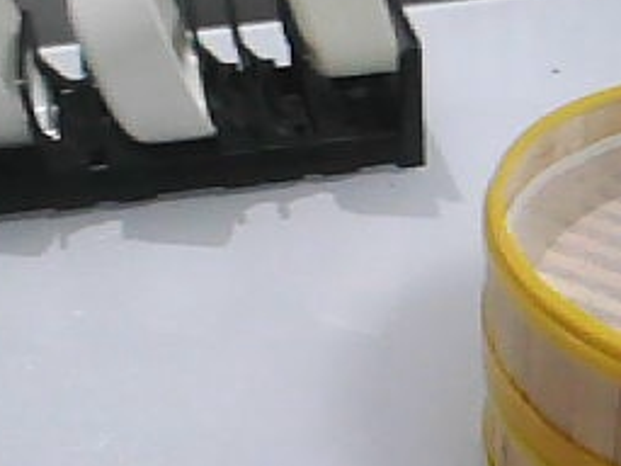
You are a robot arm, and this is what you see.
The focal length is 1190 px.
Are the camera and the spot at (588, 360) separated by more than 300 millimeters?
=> Yes.
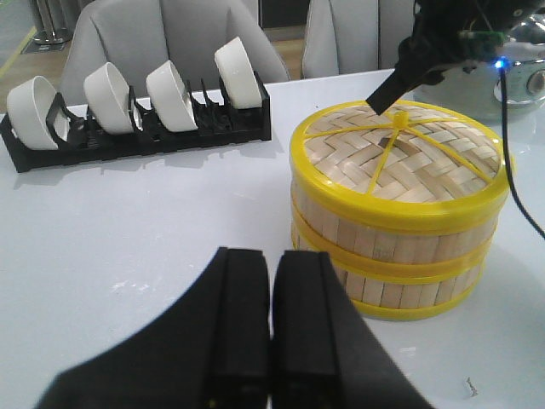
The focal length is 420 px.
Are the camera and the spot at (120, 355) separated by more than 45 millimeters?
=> Yes.
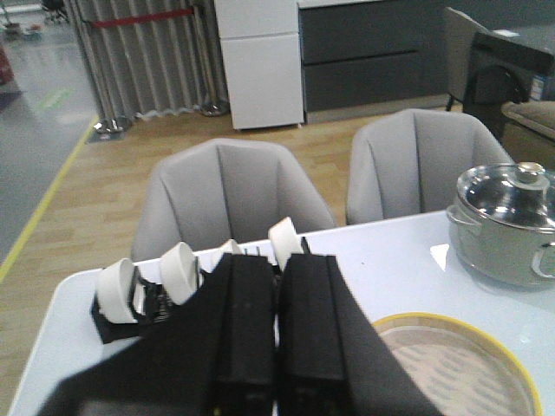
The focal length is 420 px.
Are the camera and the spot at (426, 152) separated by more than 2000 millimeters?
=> No.
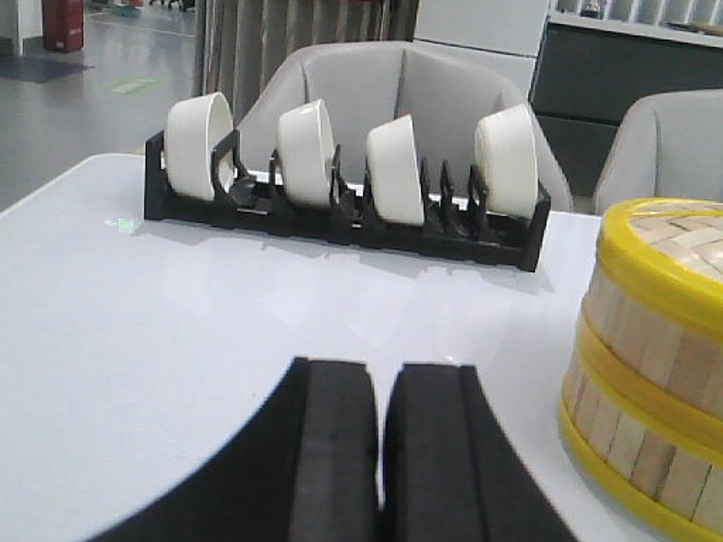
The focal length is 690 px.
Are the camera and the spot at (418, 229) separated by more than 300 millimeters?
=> Yes.
